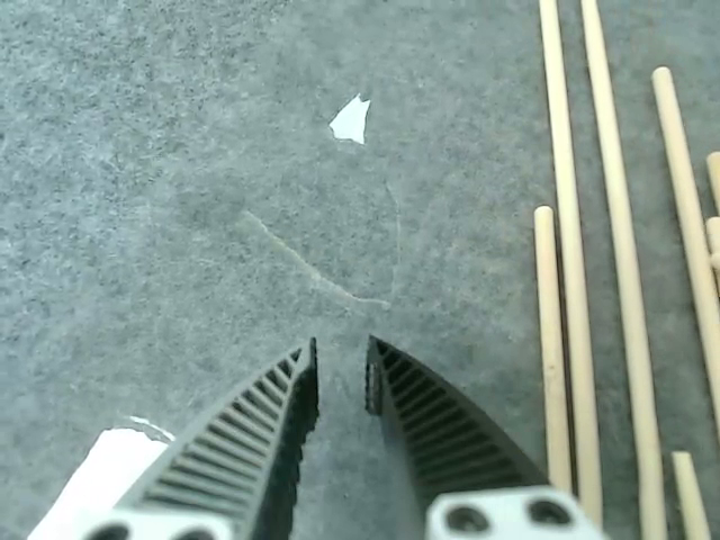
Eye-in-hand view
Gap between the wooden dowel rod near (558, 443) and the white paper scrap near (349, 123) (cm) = 6.2
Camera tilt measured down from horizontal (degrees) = 74
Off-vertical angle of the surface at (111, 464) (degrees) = 89
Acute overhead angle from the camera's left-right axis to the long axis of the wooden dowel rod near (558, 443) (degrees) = 87
